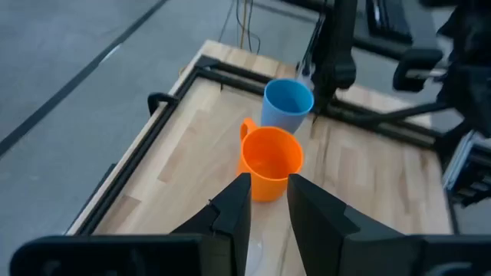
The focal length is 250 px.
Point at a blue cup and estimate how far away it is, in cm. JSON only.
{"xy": [288, 105], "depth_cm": 43.7}
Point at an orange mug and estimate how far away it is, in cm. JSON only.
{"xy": [270, 162], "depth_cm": 49.8}
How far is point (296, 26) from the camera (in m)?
2.40
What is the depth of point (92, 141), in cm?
149.6
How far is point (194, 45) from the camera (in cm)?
212.5
